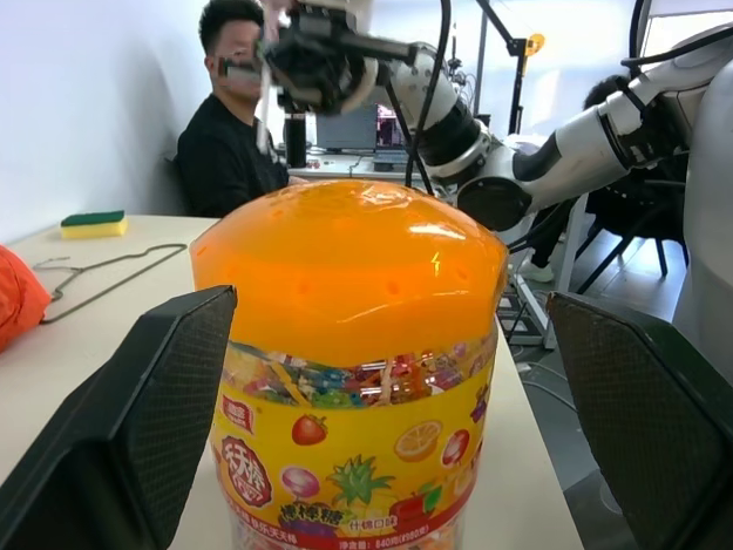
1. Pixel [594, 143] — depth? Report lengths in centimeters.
~39.1 cm
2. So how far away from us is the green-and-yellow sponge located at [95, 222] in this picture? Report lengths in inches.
~32.8 in
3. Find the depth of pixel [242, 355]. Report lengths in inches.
~6.1 in
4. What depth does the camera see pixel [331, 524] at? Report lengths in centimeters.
~17.2 cm
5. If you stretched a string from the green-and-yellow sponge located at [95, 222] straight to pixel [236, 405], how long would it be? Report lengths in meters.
~0.819 m
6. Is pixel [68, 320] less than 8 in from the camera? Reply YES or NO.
NO
